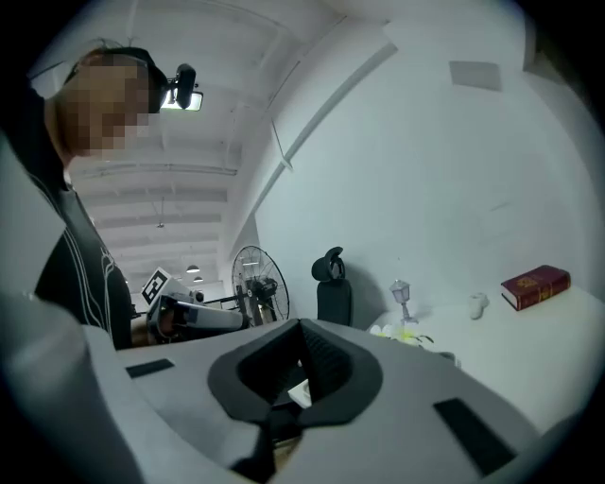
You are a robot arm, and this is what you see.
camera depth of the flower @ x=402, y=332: 8 in
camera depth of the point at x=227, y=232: 134 in
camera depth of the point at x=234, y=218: 107 in
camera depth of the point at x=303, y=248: 45 in
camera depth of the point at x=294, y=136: 41 in
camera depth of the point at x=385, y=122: 21 in
